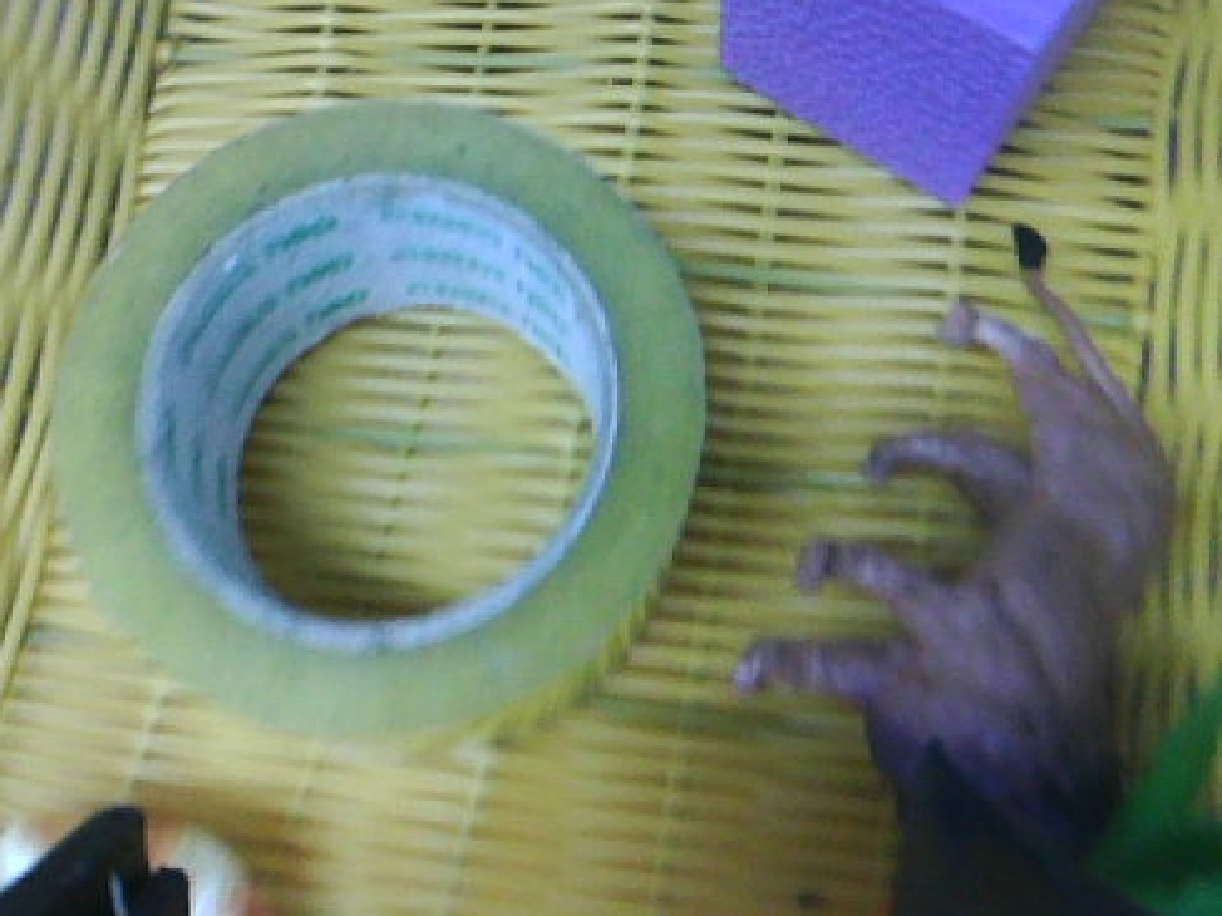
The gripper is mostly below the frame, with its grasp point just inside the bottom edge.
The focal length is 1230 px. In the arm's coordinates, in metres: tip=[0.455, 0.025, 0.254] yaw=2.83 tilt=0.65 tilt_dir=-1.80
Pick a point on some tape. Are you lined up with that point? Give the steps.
Tape: pixel (666, 458)
Going straight down, the gripper lands at: (580, 905)
Offset right in the image ~ 0.017 m
Offset up in the image ~ 0.070 m
Image right, in the arm's axes = (cos(yaw), sin(yaw)) = (cos(2.83), sin(2.83)) = (-0.952, 0.307)
Image up, in the arm's axes = (-sin(yaw), cos(yaw)) = (-0.307, -0.952)
Move = offset right * image right + offset up * image up = 0.017 * (-0.952, 0.307) + 0.070 * (-0.307, -0.952) = (-0.038, -0.061) m
Goal = tip + move = (0.455, 0.025) + (-0.038, -0.061) = (0.417, -0.036) m
Length of the move = sqrt((-0.038)**2 + (-0.061)**2) = 0.072 m
Lined up (within 0.02 m)? 0.072 >= 0.02, so no
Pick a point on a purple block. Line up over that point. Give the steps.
Purple block: pixel (909, 53)
Going straight down, the gripper lands at: (580, 905)
Offset right in the image ~ 0.065 m
Offset up in the image ~ 0.145 m
Image right, in the arm's axes = (cos(yaw), sin(yaw)) = (cos(2.83), sin(2.83)) = (-0.952, 0.307)
Image up, in the arm's axes = (-sin(yaw), cos(yaw)) = (-0.307, -0.952)
Move = offset right * image right + offset up * image up = 0.065 * (-0.952, 0.307) + 0.145 * (-0.307, -0.952) = (-0.106, -0.118) m
Goal = tip + move = (0.455, 0.025) + (-0.106, -0.118) = (0.349, -0.093) m
Length of the move = sqrt((-0.106)**2 + (-0.118)**2) = 0.159 m
Lined up before the move (within 0.02 m)? 0.159 >= 0.02, so no
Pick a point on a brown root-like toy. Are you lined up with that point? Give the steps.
Brown root-like toy: pixel (1020, 580)
Going straight down, the gripper lands at: (580, 905)
Offset right in the image ~ 0.078 m
Offset up in the image ~ 0.052 m
Image right, in the arm's axes = (cos(yaw), sin(yaw)) = (cos(2.83), sin(2.83)) = (-0.952, 0.307)
Image up, in the arm's axes = (-sin(yaw), cos(yaw)) = (-0.307, -0.952)
Move = offset right * image right + offset up * image up = 0.078 * (-0.952, 0.307) + 0.052 * (-0.307, -0.952) = (-0.090, -0.026) m
Goal = tip + move = (0.455, 0.025) + (-0.090, -0.026) = (0.365, -0.001) m
Length of the move = sqrt((-0.090)**2 + (-0.026)**2) = 0.094 m
Lined up (within 0.02 m)? 0.094 >= 0.02, so no
